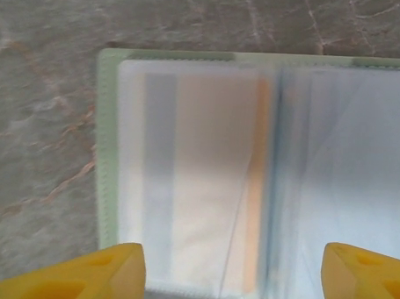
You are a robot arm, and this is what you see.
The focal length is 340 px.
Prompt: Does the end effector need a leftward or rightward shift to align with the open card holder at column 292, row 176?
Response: Right

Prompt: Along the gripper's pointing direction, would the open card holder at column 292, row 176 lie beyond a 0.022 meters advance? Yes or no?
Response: Yes

